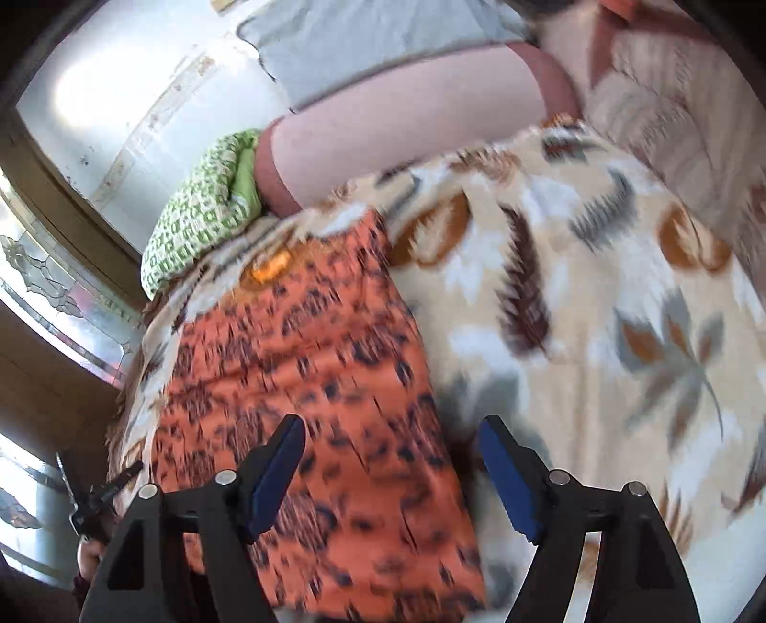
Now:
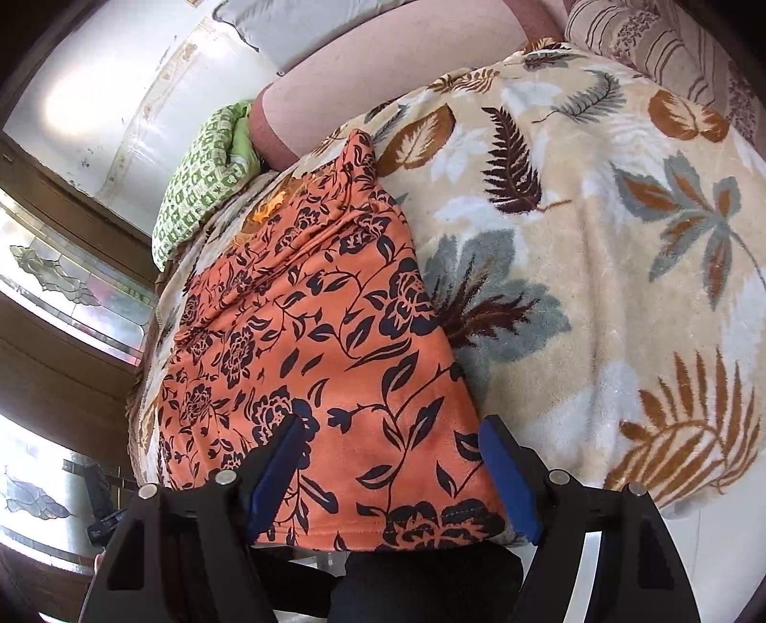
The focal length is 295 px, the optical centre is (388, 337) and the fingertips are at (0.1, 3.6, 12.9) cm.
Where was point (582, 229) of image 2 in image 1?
[579, 388]
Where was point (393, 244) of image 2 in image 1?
[411, 370]
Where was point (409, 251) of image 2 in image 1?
[426, 383]
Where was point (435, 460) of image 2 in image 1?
[439, 562]
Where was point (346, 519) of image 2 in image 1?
[359, 595]
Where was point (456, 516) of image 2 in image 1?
[452, 603]
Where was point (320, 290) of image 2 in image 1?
[336, 398]
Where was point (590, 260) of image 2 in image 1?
[580, 419]
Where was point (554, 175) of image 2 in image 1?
[563, 320]
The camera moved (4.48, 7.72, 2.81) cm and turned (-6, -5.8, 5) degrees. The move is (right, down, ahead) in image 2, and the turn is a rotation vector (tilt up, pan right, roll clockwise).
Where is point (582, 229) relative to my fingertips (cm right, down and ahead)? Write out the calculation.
Same point in image 1: (579, 388)
Lens distortion: too large to triangulate
Estimated depth ≈ 15.1 cm
Right of the camera ≈ 12.6 cm
Down from the camera ≈ -7.0 cm
From the fingertips = (right, down, depth) - fingertips = (12.6, -7.0, 15.1) - (0.1, 3.6, 12.9) = (12.5, -10.6, 2.2) cm
If I closed now, would that point be between the fingertips? no
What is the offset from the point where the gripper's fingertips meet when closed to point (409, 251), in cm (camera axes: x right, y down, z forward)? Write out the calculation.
Same point in image 1: (426, 383)
Lens distortion: small
Without the rotation = (426, 383) rotated by (6, 5.8, -5) degrees = (459, 348)
Parallax in y = 348 - 251 = 97 px
Pixels from centre = 348 - 337 = 11 px
Depth = (focal length · move down - pixels from centre · move ahead) / parallax = (295 · 7.72 - 11 · 2.81) / 97 = (2277.4 - 30.91) / 97 = 2246.49 / 97 = 23.2 cm
Right of the camera ≈ 1.7 cm
Down from the camera ≈ -7.0 cm
From the fingertips = (right, down, depth) - fingertips = (1.7, -7.0, 23.2) - (0.1, 3.6, 12.9) = (1.6, -10.6, 10.3) cm
If I closed now, would that point be between the fingertips? no
